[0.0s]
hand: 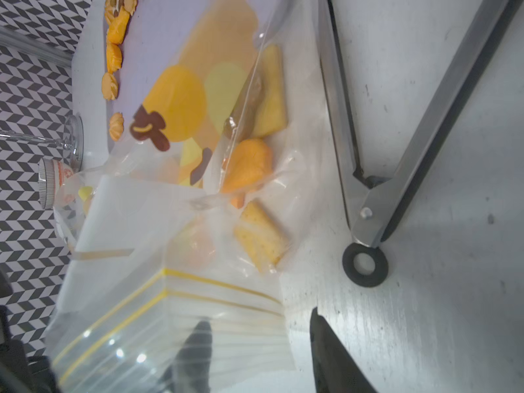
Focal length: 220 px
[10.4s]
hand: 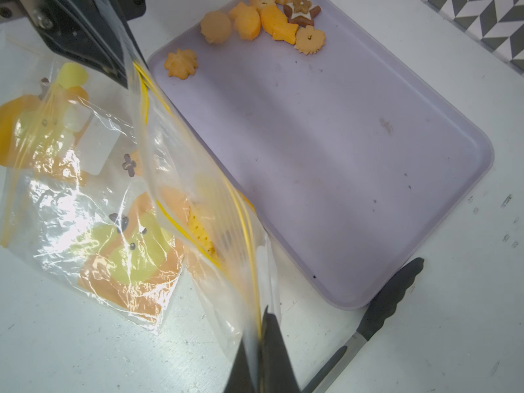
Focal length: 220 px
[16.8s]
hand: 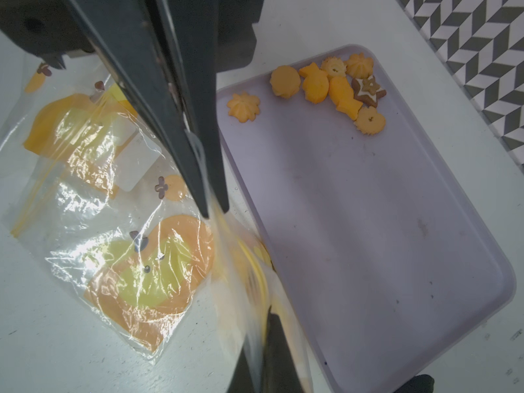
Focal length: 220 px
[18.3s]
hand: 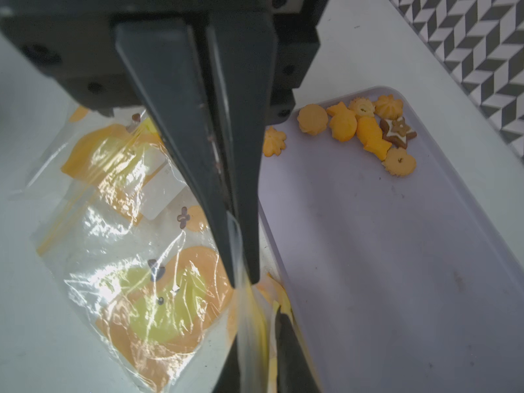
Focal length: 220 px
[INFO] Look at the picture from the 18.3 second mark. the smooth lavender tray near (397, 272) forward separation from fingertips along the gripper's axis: 0.138 metres
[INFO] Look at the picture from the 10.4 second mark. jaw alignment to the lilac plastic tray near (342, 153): Right by 0.126 metres; up by 0.015 metres
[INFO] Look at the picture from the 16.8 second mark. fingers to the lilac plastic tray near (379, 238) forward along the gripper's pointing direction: 0.174 metres
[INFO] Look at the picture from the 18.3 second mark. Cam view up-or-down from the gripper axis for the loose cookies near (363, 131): Up
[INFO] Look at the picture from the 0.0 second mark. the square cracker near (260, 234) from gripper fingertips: 0.070 metres
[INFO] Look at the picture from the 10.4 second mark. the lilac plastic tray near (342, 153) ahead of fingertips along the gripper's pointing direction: 0.212 metres
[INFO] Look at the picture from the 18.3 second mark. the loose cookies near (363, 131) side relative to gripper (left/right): Right
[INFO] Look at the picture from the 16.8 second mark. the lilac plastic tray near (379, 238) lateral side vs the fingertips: Right
